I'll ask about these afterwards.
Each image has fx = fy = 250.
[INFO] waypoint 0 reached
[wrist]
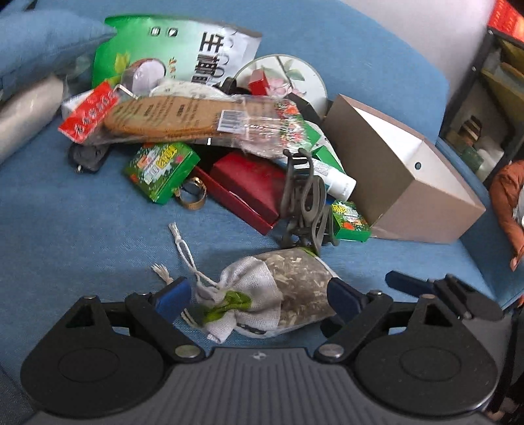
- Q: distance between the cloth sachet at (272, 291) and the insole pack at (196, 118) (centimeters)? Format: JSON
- {"estimate_cm": 17.1}
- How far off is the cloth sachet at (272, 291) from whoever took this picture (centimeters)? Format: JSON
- {"estimate_cm": 16.0}
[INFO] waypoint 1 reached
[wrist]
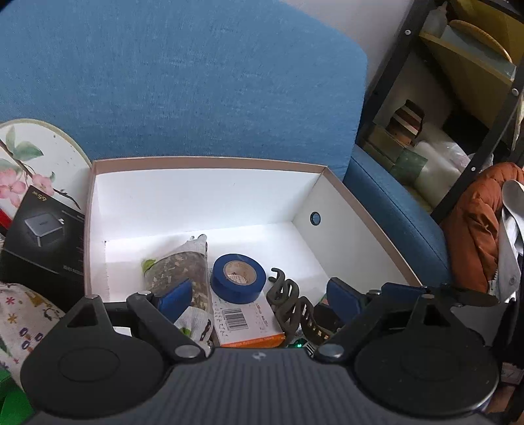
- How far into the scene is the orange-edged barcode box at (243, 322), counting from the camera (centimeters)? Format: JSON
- {"estimate_cm": 20.9}
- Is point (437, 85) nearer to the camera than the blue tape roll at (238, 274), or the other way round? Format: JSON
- {"estimate": "blue tape roll at (238, 274)"}
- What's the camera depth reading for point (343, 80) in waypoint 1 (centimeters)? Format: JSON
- {"estimate_cm": 30.5}
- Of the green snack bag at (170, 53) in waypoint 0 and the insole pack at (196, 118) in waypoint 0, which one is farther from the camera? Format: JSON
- {"estimate": "green snack bag"}
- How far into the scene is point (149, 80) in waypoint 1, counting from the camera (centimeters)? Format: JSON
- {"estimate_cm": 19.4}
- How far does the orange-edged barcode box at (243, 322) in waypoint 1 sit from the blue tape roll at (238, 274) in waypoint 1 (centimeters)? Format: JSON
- {"estimate_cm": 4.9}
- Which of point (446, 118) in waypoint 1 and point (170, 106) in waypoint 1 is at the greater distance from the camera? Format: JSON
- {"estimate": "point (446, 118) in waypoint 1"}
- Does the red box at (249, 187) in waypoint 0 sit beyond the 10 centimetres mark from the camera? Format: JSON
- {"estimate": true}
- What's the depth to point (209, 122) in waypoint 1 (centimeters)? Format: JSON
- {"estimate_cm": 25.1}
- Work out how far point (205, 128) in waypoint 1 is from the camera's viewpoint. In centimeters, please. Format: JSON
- {"estimate_cm": 25.3}
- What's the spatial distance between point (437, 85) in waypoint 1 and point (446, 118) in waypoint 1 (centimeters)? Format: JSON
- {"estimate_cm": 23.3}
